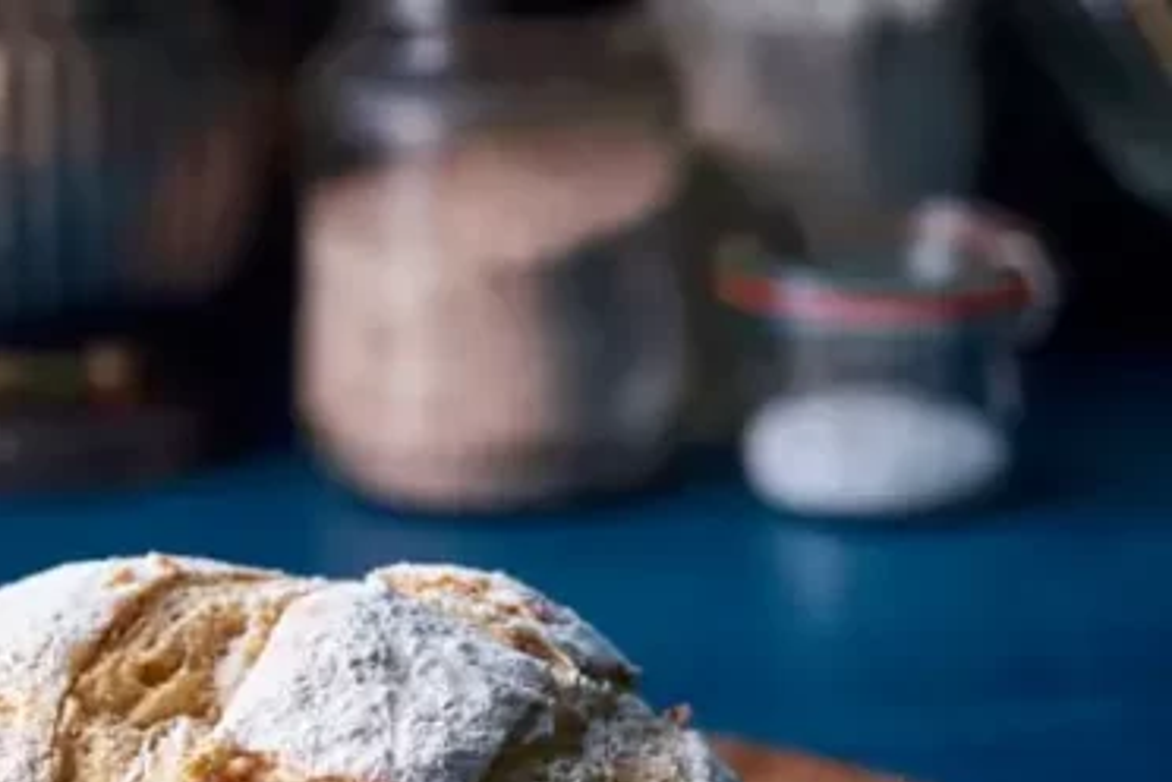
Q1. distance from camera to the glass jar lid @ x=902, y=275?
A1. approx. 137 cm

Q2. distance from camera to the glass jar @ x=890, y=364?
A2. approx. 136 cm

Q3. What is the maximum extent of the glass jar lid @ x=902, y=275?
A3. approx. 10 cm

